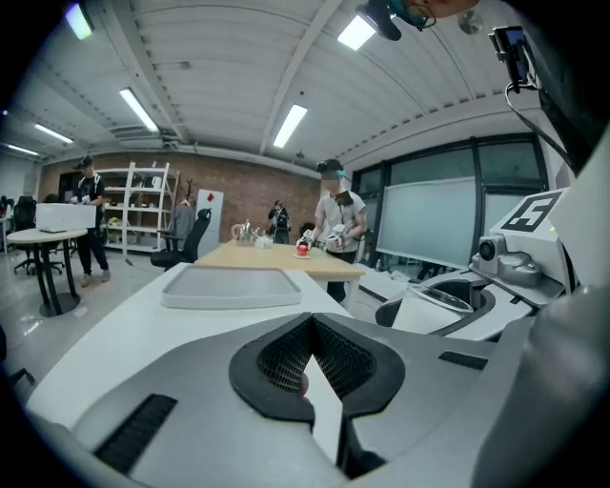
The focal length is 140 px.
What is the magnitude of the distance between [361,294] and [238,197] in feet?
11.48

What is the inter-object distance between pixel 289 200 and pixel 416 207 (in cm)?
303.7

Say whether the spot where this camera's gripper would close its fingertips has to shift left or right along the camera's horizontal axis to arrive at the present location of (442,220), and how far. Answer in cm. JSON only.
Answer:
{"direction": "right", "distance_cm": 193.5}

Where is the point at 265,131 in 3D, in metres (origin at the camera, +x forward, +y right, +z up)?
(2.238, -0.812, 2.072)

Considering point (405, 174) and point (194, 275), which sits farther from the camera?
point (405, 174)

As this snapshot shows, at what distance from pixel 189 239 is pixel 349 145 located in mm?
3348

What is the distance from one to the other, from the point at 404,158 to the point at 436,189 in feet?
2.96

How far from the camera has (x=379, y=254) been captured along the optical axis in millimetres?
2666

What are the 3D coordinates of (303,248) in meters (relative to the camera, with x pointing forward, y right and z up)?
(1.163, -0.045, -0.049)

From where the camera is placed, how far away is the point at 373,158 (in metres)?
2.59

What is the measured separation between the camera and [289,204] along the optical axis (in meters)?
3.91

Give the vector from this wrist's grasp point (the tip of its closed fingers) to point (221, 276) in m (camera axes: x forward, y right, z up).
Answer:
(0.347, -0.316, -0.069)

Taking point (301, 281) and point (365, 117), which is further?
point (365, 117)

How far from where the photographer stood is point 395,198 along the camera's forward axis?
238.8 cm

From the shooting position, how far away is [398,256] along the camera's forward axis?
2301mm

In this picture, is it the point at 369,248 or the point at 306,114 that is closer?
the point at 306,114

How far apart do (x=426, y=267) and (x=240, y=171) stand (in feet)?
14.31

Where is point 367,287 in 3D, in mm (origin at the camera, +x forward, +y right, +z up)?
(2507, 1078, -837)

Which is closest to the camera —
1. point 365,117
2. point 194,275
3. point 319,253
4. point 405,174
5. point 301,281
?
point 194,275

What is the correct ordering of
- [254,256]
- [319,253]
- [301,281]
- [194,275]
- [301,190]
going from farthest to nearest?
[301,190], [319,253], [254,256], [301,281], [194,275]

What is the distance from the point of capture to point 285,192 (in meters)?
3.81

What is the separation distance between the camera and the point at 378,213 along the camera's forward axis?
103.46 inches

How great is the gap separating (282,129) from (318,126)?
0.72m

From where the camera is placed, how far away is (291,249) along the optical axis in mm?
1460

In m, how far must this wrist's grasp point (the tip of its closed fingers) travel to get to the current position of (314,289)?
0.45

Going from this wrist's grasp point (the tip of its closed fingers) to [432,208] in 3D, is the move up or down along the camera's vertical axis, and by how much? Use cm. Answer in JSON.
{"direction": "up", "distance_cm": 57.6}

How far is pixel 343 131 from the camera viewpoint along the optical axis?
2244mm
